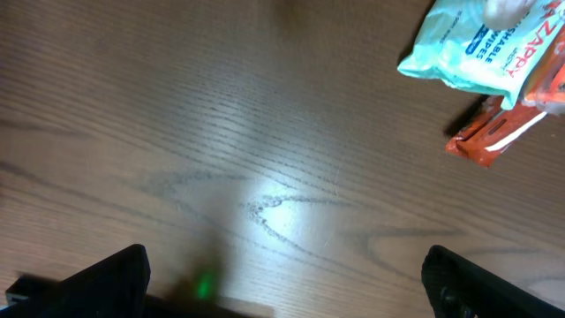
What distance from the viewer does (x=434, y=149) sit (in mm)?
247

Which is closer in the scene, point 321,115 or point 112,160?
point 321,115

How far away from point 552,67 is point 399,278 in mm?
237

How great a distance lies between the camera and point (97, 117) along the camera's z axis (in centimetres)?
24.3

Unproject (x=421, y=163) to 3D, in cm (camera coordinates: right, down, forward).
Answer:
(12.0, 0.4, 25.4)

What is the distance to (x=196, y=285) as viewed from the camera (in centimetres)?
33.0

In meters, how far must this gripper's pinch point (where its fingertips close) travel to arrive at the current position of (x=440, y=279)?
0.048

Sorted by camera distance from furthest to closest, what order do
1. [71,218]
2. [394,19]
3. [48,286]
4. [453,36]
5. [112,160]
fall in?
[48,286] > [71,218] > [112,160] > [394,19] > [453,36]

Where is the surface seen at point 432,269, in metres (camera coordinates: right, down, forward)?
(0.046, 0.035, 0.090)

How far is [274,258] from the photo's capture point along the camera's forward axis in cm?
30.7

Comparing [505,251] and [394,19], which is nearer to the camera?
[394,19]

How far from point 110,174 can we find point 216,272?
0.496ft

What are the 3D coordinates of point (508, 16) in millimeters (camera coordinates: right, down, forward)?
(137, -88, 174)

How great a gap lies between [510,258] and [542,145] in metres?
0.130

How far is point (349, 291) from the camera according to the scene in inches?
12.87

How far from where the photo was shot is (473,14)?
180mm

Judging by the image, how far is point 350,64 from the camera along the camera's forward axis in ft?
0.718

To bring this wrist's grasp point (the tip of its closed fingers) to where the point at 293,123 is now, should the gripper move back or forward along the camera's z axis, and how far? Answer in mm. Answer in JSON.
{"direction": "forward", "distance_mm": 145}

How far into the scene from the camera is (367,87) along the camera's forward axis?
0.226 meters

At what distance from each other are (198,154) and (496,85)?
234mm

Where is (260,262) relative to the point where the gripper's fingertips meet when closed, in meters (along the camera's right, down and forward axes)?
(-0.026, 0.078, 0.215)

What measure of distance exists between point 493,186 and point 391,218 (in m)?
0.095

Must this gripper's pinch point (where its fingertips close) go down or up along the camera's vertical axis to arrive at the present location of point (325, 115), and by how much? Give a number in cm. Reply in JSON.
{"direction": "up", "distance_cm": 7.0}

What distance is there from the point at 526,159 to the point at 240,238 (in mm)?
275

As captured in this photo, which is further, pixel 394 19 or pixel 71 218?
pixel 71 218

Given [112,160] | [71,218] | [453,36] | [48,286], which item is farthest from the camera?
[48,286]

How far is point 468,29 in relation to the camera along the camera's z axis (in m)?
0.181
